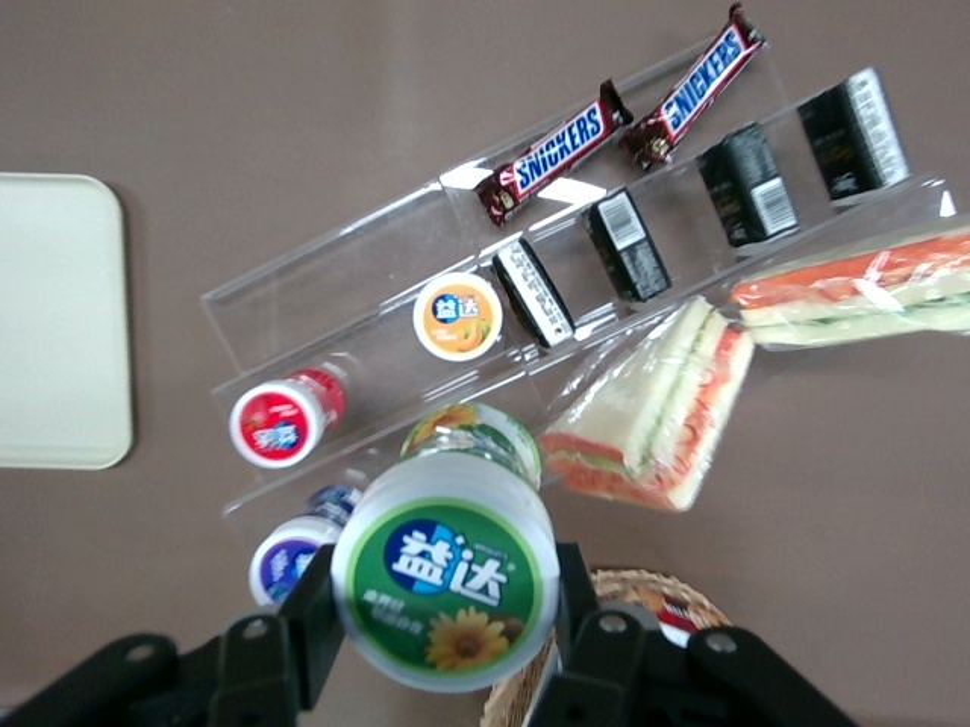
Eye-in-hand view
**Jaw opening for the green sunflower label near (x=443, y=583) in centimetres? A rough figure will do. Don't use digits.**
four centimetres

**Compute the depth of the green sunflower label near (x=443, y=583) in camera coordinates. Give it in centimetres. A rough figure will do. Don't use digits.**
thirteen centimetres

